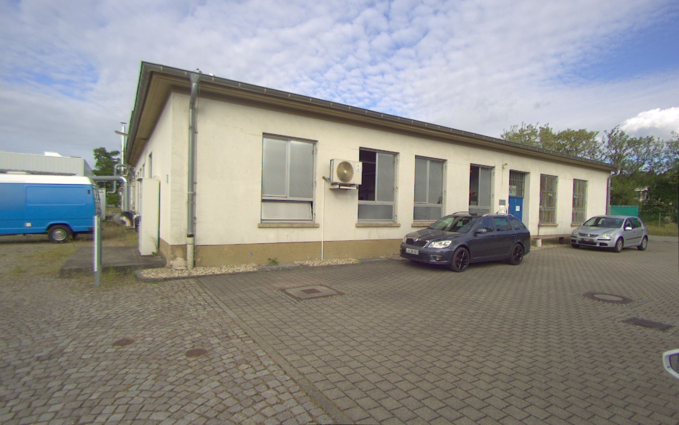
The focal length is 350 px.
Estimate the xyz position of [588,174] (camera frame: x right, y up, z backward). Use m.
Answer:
(13.50, 2.15, -19.06)

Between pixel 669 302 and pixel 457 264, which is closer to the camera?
pixel 669 302

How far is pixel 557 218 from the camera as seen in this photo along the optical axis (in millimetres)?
17352

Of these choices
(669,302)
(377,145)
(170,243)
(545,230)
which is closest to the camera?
(669,302)

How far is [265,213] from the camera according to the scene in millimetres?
9222

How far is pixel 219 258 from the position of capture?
27.7ft

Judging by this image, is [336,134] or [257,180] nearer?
[257,180]

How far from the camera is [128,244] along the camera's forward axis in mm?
11423

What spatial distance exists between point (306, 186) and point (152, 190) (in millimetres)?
4229

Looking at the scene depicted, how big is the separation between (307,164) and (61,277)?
6071 mm

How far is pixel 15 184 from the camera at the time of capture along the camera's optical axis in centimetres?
1232

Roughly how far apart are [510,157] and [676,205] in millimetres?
37780

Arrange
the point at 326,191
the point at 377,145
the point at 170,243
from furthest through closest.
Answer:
the point at 377,145 > the point at 326,191 > the point at 170,243

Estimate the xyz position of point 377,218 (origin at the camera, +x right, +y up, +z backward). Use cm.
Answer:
(115, -11, -1125)

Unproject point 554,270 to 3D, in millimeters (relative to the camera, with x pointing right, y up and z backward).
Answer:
(5523, -1389, -9055)

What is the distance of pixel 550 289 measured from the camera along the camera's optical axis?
7.11 m

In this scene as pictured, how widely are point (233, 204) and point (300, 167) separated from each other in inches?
86.0

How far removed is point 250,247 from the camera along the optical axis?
8788 millimetres

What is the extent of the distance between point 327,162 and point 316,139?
2.26ft

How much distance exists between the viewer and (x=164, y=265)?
822 centimetres

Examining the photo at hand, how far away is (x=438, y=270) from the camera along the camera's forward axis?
865 centimetres

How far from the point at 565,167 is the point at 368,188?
393 inches

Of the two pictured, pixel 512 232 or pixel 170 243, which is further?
pixel 512 232
